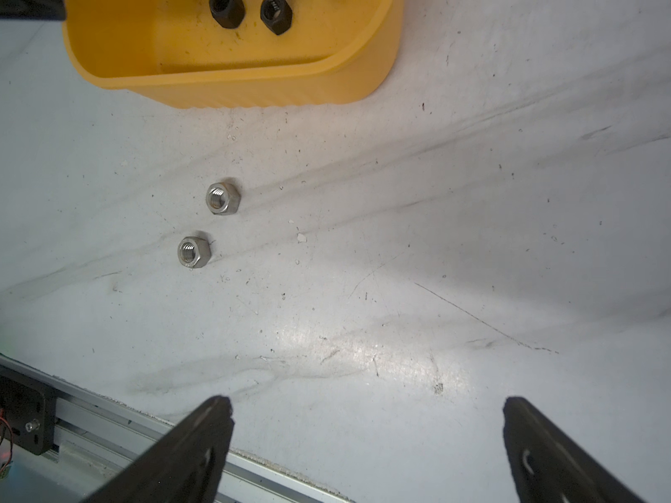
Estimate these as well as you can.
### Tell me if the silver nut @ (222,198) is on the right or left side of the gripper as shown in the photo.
left

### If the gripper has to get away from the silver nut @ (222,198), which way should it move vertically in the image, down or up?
down

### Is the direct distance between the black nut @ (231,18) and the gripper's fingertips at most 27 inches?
yes

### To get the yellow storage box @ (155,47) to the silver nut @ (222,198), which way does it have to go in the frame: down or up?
down

